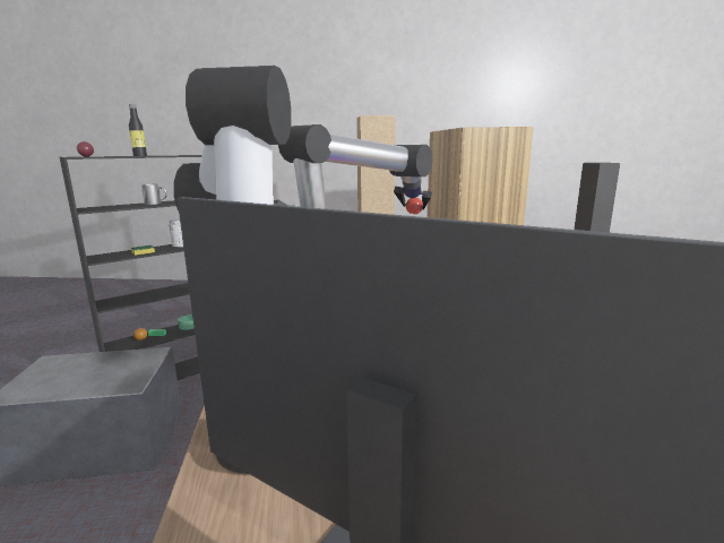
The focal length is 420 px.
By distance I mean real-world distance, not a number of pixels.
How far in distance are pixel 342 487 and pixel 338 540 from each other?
14.2cm

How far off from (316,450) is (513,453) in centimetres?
21.4

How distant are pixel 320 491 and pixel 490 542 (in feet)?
0.617

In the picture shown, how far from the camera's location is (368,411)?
0.355 meters

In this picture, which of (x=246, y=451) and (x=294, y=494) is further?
(x=246, y=451)

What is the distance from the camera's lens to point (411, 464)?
367 millimetres

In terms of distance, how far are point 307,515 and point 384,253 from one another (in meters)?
0.429

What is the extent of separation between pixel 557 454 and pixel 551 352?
0.078m

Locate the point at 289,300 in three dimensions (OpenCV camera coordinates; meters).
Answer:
(-0.072, 0.029, 0.414)

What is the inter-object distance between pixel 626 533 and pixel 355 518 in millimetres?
224

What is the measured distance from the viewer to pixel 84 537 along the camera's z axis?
136.9 cm

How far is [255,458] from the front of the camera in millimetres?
514

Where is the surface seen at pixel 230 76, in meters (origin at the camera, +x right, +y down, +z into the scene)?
(-0.176, -0.260, 0.558)

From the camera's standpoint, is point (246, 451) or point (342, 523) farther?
point (246, 451)

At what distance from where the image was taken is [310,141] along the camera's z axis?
100.0cm

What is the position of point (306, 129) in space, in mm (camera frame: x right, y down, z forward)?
(-134, -339, 998)

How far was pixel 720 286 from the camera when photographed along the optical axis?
227mm

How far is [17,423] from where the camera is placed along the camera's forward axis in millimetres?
1523

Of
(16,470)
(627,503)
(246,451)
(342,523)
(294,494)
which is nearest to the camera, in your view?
(627,503)

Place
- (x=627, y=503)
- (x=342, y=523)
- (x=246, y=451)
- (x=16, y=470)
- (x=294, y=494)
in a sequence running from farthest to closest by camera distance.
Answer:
(x=16, y=470) > (x=246, y=451) > (x=294, y=494) > (x=342, y=523) > (x=627, y=503)

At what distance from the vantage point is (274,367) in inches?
17.77

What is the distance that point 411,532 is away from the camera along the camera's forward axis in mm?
392
